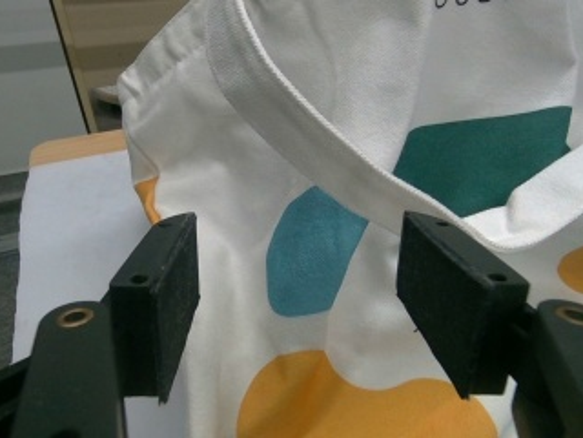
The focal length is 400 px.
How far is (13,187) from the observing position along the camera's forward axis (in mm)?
1321

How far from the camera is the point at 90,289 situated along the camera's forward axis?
0.26 metres

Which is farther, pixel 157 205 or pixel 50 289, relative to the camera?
pixel 50 289

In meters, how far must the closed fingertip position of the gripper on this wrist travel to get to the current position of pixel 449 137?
0.12

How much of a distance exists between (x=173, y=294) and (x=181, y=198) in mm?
150

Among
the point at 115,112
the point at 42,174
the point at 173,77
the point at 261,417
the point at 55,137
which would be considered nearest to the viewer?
the point at 261,417

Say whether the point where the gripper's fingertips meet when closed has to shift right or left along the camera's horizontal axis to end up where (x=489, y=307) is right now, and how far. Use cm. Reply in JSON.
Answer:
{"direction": "right", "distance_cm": 3.5}

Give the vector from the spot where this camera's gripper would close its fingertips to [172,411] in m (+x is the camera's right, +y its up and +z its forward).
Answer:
(-0.062, -0.092, 0.085)

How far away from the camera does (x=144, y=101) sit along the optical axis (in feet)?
0.75

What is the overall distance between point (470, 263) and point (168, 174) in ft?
0.62

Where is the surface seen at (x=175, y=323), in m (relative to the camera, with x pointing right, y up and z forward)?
(-0.025, -0.022, 0.083)

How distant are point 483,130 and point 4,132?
146.9cm

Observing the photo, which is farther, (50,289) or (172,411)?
(50,289)

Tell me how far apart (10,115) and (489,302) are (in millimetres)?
1508

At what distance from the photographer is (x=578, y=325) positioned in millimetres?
65

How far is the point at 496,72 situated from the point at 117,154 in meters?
0.35

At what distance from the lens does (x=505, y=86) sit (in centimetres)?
19.6

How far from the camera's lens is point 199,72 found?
0.676 feet

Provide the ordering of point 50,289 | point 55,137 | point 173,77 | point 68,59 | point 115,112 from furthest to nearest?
point 115,112 → point 55,137 → point 68,59 → point 50,289 → point 173,77

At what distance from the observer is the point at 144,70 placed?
0.23 metres

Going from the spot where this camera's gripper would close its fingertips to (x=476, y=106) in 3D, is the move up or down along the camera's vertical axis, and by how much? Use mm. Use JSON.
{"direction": "up", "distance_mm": 61}

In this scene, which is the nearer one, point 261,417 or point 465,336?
point 465,336

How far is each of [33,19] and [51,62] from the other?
0.13 metres

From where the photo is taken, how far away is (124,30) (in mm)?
1248

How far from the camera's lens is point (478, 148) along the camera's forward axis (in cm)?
20.1

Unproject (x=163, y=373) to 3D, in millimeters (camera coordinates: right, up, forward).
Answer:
(-25, -30, 75)

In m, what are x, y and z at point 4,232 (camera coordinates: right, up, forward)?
(-0.917, -0.044, 1.185)
